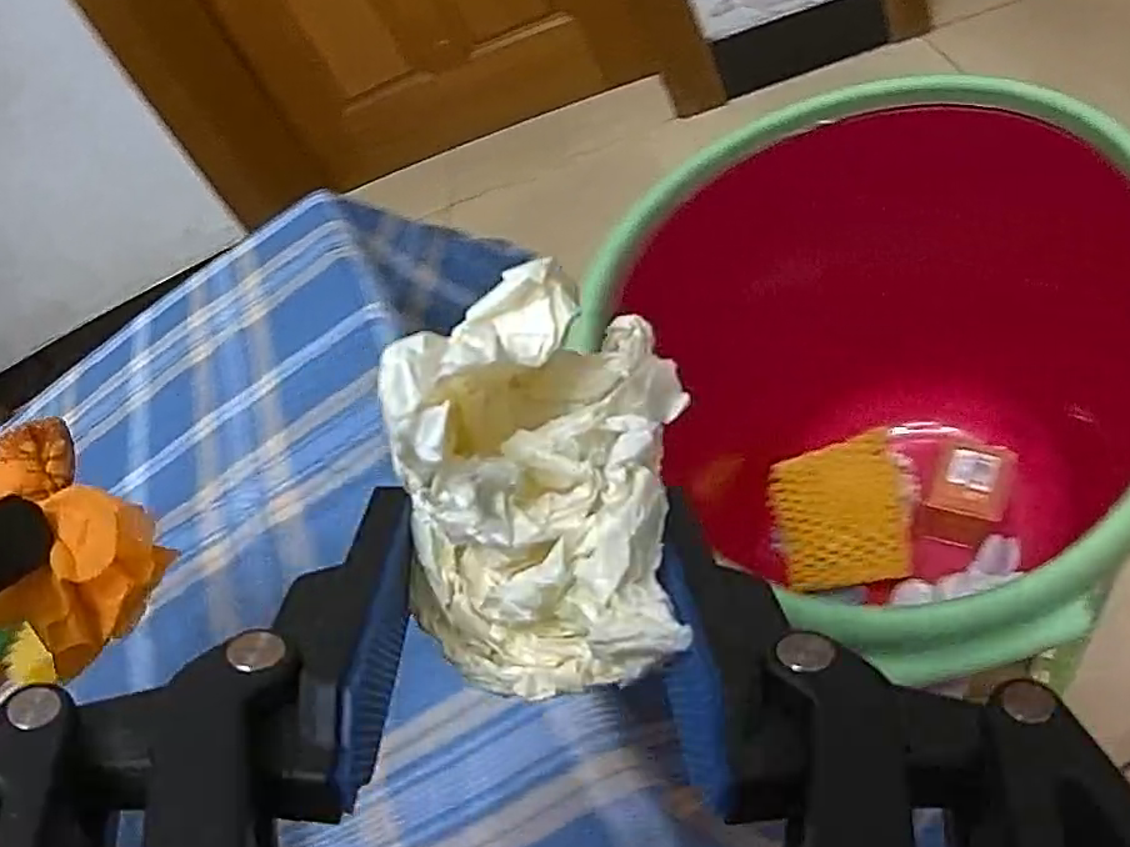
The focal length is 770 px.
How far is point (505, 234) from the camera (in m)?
1.335
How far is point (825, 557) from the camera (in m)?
0.384
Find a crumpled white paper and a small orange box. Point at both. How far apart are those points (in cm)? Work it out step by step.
Crumpled white paper: at (543, 496), depth ≈ 10.4 cm
Small orange box: at (965, 490), depth ≈ 36.5 cm
Gap in the image plane ≈ 25.1 cm
Depth gap = 36.5 − 10.4 = 26.1 cm
Distance = √(gap in the image plane² + depth gap²) = √(25.1² + 26.1²) = 36.2 cm
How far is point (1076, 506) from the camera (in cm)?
32.7
